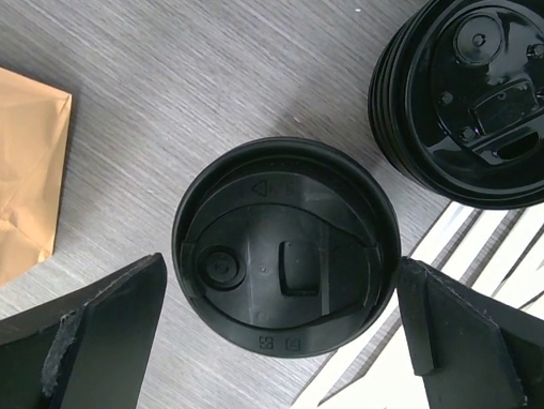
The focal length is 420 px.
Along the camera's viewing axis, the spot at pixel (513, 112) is 166 mm out.
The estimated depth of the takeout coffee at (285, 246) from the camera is 139 mm.
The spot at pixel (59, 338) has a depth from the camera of 84 mm.
